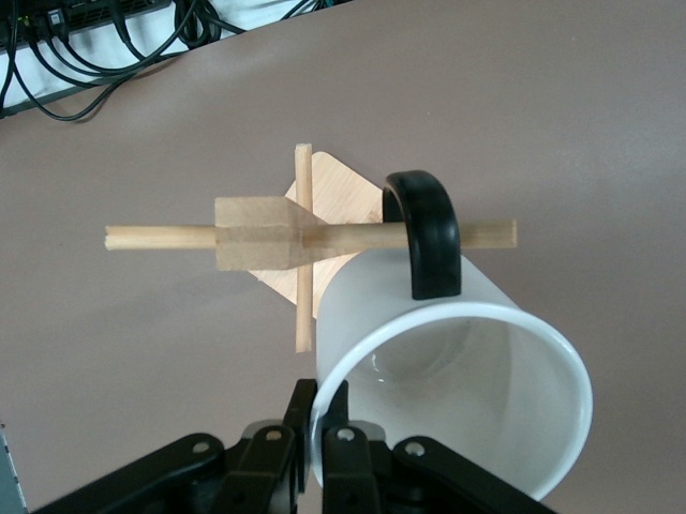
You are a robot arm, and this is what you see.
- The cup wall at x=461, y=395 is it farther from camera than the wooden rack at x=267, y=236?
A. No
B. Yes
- B
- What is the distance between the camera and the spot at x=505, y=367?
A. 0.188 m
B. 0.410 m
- A
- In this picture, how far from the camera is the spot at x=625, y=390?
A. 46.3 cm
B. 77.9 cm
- A
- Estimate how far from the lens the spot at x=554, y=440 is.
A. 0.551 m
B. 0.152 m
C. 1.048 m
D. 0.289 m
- B
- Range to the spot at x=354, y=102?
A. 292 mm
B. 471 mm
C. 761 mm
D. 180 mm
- B
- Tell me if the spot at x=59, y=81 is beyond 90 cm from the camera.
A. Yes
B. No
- B
